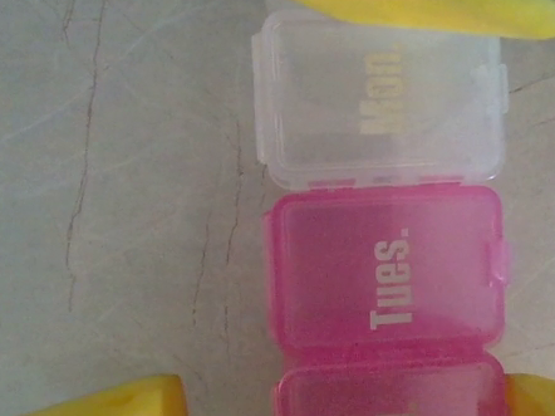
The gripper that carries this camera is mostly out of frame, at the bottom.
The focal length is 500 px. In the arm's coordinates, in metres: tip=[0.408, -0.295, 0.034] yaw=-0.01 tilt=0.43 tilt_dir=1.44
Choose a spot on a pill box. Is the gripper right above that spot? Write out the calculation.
Pill box: pixel (382, 288)
Spot straight below the gripper: (341, 400)
Offset right in the picture ≈ 0.006 m
Offset up in the picture ≈ 0.023 m
Picture right, in the arm's axes = (cos(yaw), sin(yaw)) = (cos(-0.01), sin(-0.01)) = (1.000, -0.010)
Picture up, in the arm's axes = (-sin(yaw), cos(yaw)) = (0.010, 1.000)
Move = offset right × picture right + offset up × picture up = 0.006 × (1.000, -0.010) + 0.023 × (0.010, 1.000) = (0.006, 0.023) m
Goal = tip + move = (0.408, -0.295) + (0.006, 0.023) = (0.414, -0.272) m
Length of the move = √(0.006² + 0.023²) = 0.024 m
Lined up (within 0.02 m)? 0.024 ≥ 0.02, so no
